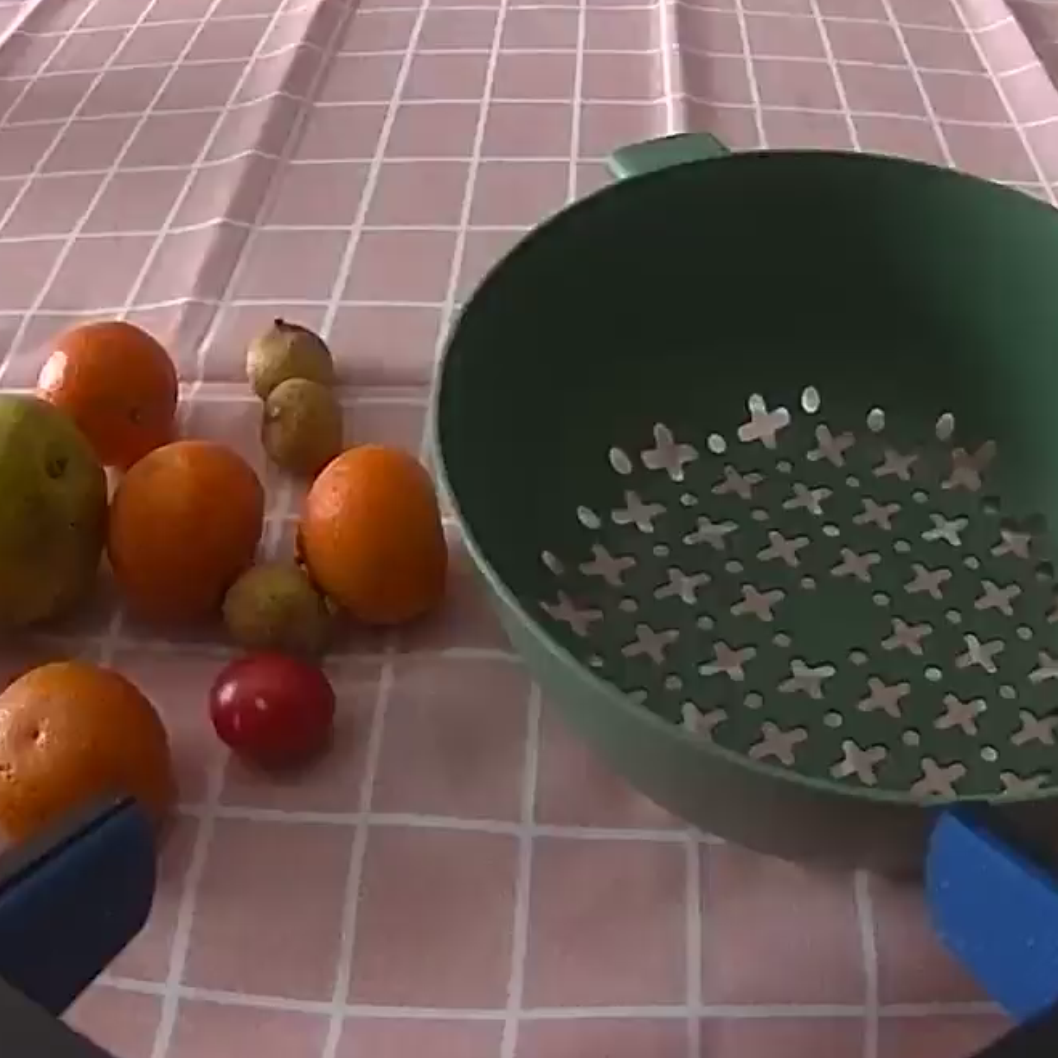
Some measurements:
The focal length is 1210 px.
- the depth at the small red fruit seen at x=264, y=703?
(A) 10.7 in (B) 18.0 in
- (A) 10.7 in
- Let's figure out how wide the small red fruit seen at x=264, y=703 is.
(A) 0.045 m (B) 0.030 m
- (B) 0.030 m
